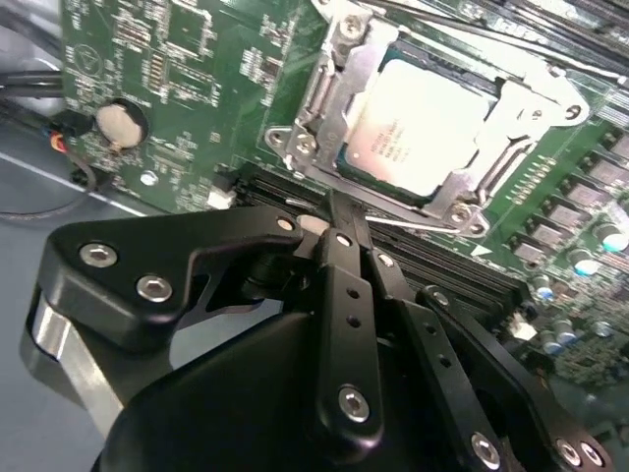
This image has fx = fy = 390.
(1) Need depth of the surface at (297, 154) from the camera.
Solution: Roughly 16.2 centimeters.
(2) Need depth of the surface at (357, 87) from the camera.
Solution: Roughly 13.9 centimeters.
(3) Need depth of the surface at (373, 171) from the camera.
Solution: Roughly 15.5 centimeters.
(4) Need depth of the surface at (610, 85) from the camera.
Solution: Roughly 12.8 centimeters.
